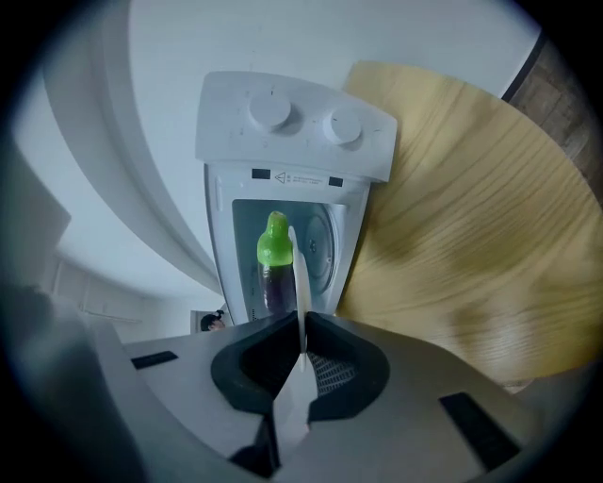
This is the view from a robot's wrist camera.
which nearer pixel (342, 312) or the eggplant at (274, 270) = The eggplant at (274, 270)
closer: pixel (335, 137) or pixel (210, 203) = Pixel (335, 137)
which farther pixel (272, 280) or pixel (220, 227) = Pixel (220, 227)
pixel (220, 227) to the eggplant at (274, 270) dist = 5 in
